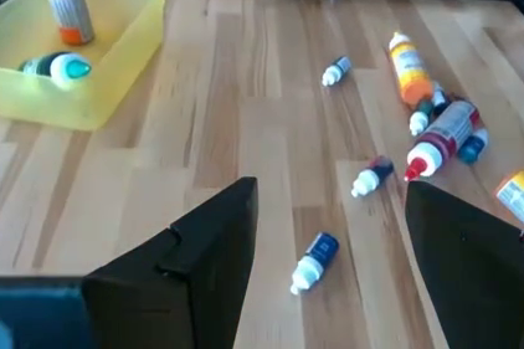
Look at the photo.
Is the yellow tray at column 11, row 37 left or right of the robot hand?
Left.
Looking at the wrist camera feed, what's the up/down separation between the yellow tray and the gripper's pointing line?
0.8 cm up.
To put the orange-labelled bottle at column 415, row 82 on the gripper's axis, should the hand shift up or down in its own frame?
Down.
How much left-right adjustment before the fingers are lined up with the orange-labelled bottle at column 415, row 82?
11.1 cm right.
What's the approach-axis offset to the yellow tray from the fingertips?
29.7 cm.
